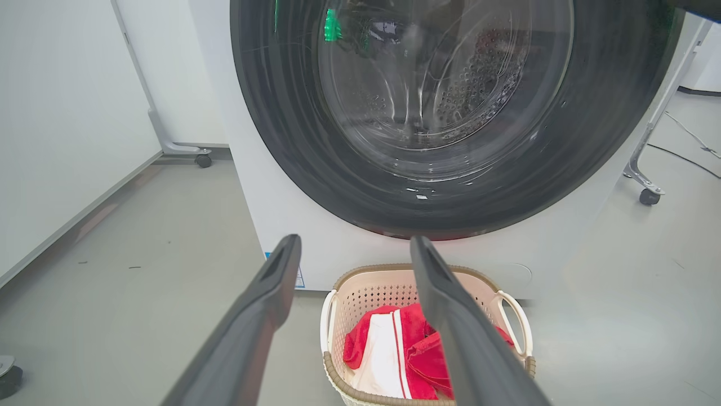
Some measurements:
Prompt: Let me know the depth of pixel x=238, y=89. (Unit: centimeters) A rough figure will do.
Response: around 36 centimeters

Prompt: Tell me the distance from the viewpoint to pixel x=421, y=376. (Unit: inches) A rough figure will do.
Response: around 16 inches

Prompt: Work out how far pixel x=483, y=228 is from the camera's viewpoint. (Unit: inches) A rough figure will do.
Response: around 16 inches

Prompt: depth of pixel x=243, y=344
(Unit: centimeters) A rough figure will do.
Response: around 6 centimeters

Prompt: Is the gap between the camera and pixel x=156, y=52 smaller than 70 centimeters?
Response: no

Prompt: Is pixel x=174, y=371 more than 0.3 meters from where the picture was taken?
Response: yes

